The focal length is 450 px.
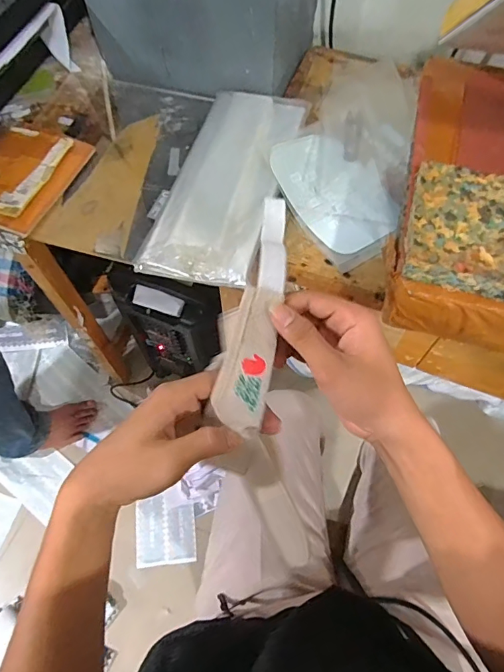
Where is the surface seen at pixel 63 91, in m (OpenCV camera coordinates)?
(-0.328, -0.426, 0.783)

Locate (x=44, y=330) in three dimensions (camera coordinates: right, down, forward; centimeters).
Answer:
(-63.1, -1.7, 137.1)

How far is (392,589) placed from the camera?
0.558 meters

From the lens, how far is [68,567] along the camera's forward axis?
31.3cm

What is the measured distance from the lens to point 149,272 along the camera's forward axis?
0.591 metres

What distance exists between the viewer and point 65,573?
31.2cm

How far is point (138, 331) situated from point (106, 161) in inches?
18.51

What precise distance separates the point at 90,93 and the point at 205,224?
39.1cm

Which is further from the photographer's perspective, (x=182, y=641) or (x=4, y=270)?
(x=4, y=270)

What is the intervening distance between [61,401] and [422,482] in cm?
118.7

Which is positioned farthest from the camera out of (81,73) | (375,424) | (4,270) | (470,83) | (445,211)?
(4,270)

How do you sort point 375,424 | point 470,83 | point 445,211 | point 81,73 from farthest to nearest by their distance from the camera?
point 81,73 → point 470,83 → point 445,211 → point 375,424

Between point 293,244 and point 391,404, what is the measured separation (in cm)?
34.3

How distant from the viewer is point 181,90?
78.4cm

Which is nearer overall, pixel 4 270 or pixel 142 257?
pixel 142 257

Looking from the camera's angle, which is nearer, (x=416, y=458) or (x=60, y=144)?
(x=416, y=458)

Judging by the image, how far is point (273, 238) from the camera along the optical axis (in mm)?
391

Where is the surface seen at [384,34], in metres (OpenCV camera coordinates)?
(0.239, -0.546, 0.815)

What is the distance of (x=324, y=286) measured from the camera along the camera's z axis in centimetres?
60.0

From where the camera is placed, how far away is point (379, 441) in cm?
33.8

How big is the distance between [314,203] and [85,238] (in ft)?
1.075

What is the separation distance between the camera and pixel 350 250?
61.9cm

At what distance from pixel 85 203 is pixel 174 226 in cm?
15.7
